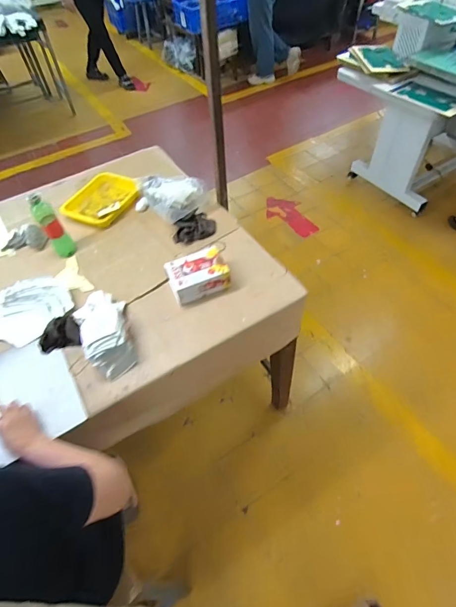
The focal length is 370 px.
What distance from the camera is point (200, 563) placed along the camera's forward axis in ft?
3.95

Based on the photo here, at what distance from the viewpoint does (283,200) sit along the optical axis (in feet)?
7.20

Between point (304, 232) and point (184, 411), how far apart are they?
3.875ft

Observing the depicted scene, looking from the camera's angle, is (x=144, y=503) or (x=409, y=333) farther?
(x=409, y=333)

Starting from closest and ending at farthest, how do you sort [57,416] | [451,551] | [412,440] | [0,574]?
[0,574] < [57,416] < [451,551] < [412,440]

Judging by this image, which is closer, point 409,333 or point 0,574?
point 0,574

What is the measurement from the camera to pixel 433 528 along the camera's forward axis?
122.2cm

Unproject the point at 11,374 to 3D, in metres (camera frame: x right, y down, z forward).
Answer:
(-0.505, 0.165, 0.858)

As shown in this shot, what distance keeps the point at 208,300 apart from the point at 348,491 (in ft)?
2.97

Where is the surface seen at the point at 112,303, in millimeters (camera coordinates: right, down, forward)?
(-292, 1, 930)

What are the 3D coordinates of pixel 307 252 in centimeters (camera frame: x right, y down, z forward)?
(43.2, -27.7, 200.5)

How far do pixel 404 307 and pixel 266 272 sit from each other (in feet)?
3.36

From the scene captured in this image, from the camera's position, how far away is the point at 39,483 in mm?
592

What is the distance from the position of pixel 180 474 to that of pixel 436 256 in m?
1.72

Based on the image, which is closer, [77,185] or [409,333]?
[77,185]

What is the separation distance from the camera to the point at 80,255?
1081mm

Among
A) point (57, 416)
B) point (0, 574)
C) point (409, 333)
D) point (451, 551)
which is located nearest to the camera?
point (0, 574)

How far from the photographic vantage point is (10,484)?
0.55 metres

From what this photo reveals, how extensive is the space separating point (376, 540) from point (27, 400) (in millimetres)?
1181

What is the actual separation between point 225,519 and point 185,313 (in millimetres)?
816

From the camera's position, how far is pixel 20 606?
0.31 m

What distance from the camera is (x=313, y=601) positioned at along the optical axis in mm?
1125

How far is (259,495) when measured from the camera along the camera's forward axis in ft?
4.37
